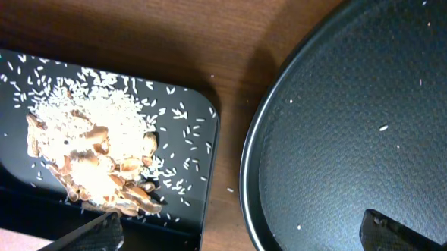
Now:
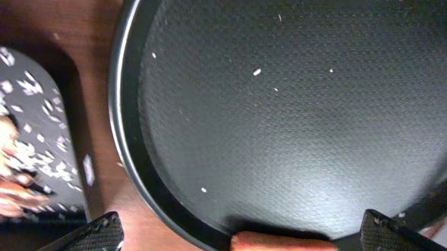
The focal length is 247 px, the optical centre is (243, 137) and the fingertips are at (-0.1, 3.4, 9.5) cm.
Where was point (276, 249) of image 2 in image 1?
out of view
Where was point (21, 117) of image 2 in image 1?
[163, 136]
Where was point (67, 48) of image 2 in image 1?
[218, 87]
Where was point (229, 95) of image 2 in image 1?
[350, 144]
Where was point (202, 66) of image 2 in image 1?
[330, 115]
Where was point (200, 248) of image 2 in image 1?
out of view
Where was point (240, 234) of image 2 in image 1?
out of view
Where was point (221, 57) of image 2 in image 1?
[352, 110]
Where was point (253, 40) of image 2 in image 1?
[387, 99]
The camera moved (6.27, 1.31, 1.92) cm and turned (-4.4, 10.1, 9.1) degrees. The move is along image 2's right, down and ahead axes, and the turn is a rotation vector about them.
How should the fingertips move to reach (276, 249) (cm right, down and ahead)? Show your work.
Match in image 1: out of view, so can't triangulate
Depth by eye: about 26.6 cm
Right of the camera = (x - centre x) * depth / focal length = (276 - 243) * 26.6 / 247 = 3.6 cm
Down from the camera = (y - centre y) * depth / focal length = (249 - 137) * 26.6 / 247 = 12.1 cm
Offset = (right, down, depth) - fingertips = (3.6, 12.1, 26.6) - (-0.1, 3.4, 9.5) = (3.7, 8.7, 17.1) cm
Between the fingers? no
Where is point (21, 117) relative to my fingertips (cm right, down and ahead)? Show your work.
Match in image 1: (163, 136)
Lens distortion: small
Without the rotation = (163, 136) rotated by (4.4, -10.1, -9.1) degrees = (111, 134)
Parallax in x = 111 - 21 = 90 px
Pixels from centre = 111 - 243 = -132 px
Depth = (focal length * move right - pixels from centre * move ahead) / parallax = (247 * 6.27 - (-132) * 1.92) / 90 = (1548.69 - (-253.44)) / 90 = 1802.13 / 90 = 20.0 cm
Right of the camera: about -18.2 cm
Down from the camera: about -1.6 cm
Offset = (right, down, depth) - fingertips = (-18.2, -1.6, 20.0) - (-0.1, 3.4, 9.5) = (-18.1, -5.0, 10.5) cm
Between the fingers? no
